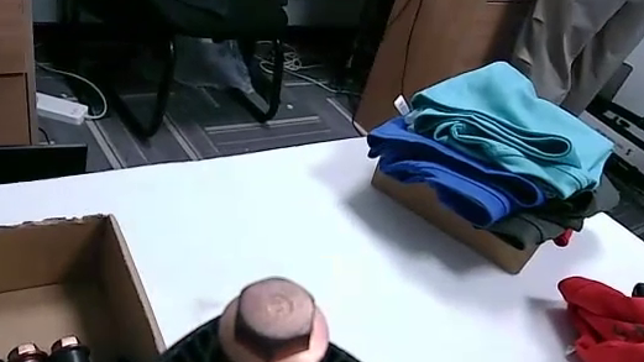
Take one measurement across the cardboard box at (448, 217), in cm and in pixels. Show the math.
Actual size ≈ 13.6 cm
Edges: (374, 175), (526, 262)
Size in the image = √((526 − 374)² + (262 − 175)²) = 175 px
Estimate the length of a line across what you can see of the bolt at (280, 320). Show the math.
Actual size ≈ 1.5 cm
Edges: (237, 314), (312, 326)
Size in the image = √((312 − 237)² + (326 − 314)²) = 76 px
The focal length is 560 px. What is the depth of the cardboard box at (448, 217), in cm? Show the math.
Depth = focal length × actual size ÷ size in the image = 560 × 13.6 ÷ 175 = 43.5 cm
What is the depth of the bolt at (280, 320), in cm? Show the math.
Depth = focal length × actual size ÷ size in the image = 560 × 1.5 ÷ 76 = 11.1 cm
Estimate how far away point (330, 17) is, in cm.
193.8
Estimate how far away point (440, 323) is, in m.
0.383
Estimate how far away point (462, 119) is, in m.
0.427
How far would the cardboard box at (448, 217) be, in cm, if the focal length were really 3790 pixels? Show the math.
Depth = focal length × actual size ÷ size in the image = 3790 × 13.6 ÷ 175 = 294.5 cm
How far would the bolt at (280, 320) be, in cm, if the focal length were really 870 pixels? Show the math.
Depth = focal length × actual size ÷ size in the image = 870 × 1.5 ÷ 76 = 17.2 cm
